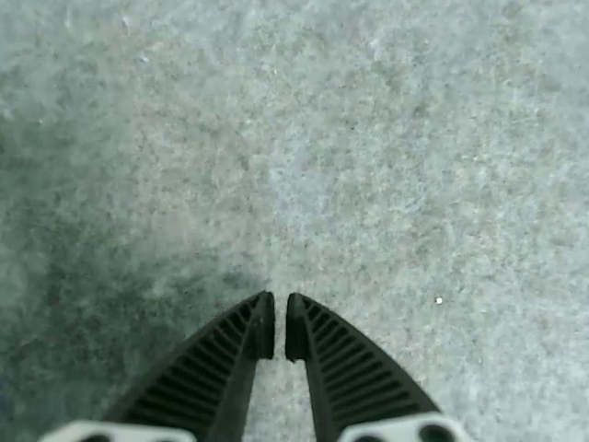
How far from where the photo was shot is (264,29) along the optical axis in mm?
159

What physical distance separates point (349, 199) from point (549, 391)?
9.5 centimetres

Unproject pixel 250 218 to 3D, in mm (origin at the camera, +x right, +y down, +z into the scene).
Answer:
(-19, -1, 146)

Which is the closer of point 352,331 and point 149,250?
point 352,331

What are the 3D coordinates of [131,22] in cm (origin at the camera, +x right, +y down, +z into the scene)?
(-6.5, -7.5, 15.6)

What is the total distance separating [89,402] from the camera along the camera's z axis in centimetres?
13.3

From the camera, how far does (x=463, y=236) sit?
15.0 cm

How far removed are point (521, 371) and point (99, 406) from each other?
14.1cm

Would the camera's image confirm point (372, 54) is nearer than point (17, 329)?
No

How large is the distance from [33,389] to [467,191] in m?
0.16

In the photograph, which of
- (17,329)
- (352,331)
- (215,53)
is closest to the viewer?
(352,331)

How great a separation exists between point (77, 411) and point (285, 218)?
0.09 meters

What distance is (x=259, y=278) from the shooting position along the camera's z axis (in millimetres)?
143

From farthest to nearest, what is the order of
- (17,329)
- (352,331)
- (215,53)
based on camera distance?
(215,53), (17,329), (352,331)

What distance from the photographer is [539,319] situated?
147mm

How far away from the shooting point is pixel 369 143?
154mm

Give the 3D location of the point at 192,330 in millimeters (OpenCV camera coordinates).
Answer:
(-37, 36, 138)

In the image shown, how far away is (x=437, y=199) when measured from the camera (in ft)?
0.50

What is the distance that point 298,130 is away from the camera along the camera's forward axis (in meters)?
0.15

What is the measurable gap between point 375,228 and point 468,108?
6.0cm

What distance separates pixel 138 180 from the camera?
0.477 feet

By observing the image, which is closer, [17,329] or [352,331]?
[352,331]

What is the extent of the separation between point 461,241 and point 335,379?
82 millimetres
